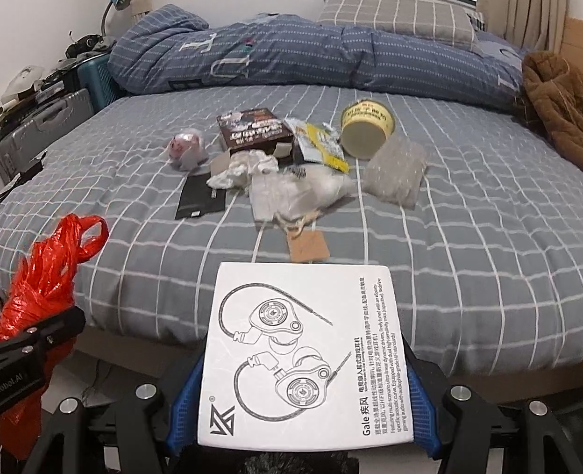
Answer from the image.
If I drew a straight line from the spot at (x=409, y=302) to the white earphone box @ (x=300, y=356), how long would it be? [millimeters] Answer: 170 mm
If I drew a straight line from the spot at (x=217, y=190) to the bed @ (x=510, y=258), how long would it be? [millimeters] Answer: 355 mm
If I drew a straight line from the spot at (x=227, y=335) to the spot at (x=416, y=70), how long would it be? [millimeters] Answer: 947 mm
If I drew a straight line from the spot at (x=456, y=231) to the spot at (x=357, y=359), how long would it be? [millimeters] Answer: 256 mm
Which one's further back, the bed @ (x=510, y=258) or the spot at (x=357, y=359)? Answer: the bed @ (x=510, y=258)
